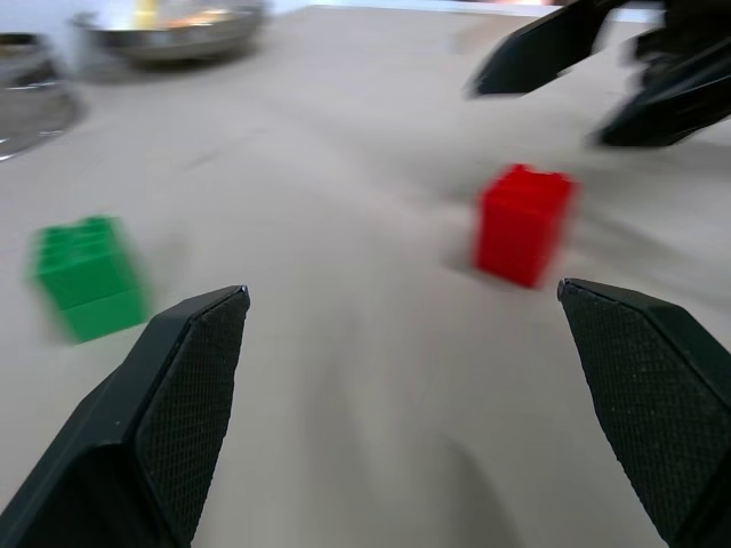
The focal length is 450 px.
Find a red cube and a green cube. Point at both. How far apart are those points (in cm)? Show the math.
Red cube: pixel (522, 223), depth ≈ 17.5 cm
Green cube: pixel (88, 279), depth ≈ 16.4 cm
Gap in the image plane ≈ 16.4 cm
Depth gap = 17.5 - 16.4 = 1.1 cm
Distance = √(gap in the image plane² + depth gap²) = √(16.4² + 1.1²) = 16.4 cm
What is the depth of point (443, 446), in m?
0.136
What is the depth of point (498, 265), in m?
0.193
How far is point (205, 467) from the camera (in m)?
0.074
